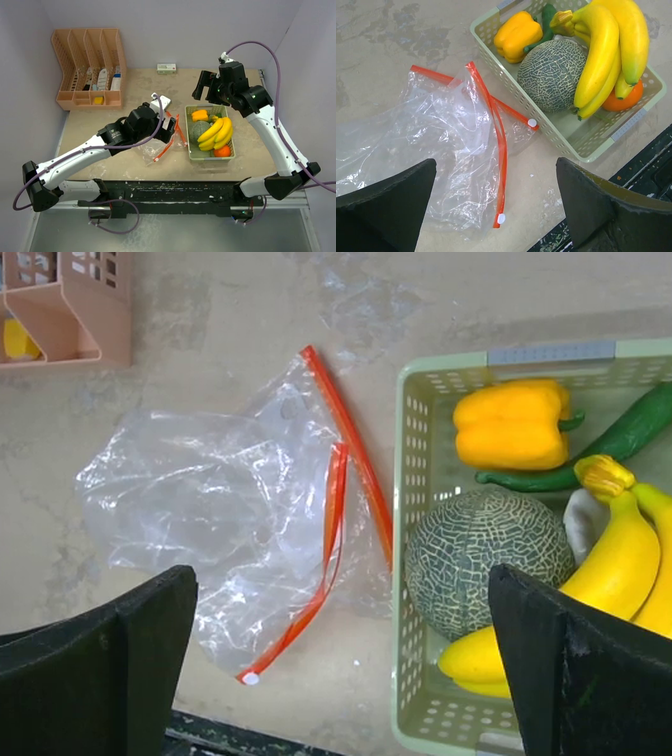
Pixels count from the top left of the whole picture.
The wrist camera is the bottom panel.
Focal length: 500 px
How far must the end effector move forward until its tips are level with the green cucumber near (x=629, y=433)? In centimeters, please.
18.8
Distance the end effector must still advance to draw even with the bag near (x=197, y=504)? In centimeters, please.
23.7
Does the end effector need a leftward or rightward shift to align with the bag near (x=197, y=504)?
left
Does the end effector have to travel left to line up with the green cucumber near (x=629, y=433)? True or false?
False
